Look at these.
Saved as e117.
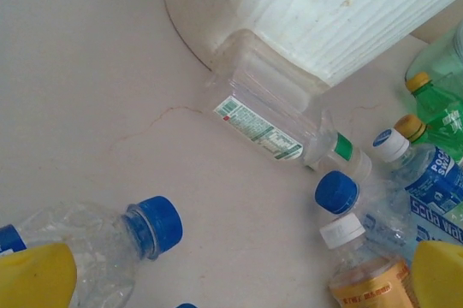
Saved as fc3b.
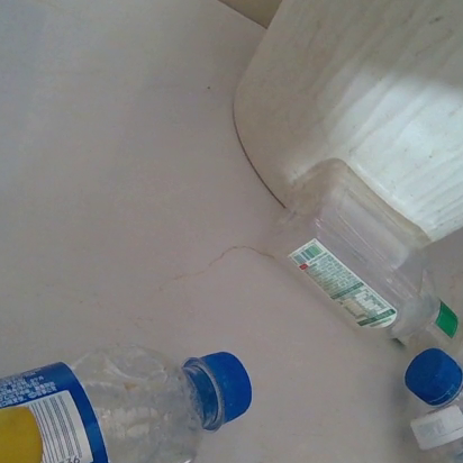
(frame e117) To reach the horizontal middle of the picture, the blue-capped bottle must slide right.
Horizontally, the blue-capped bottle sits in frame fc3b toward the left.
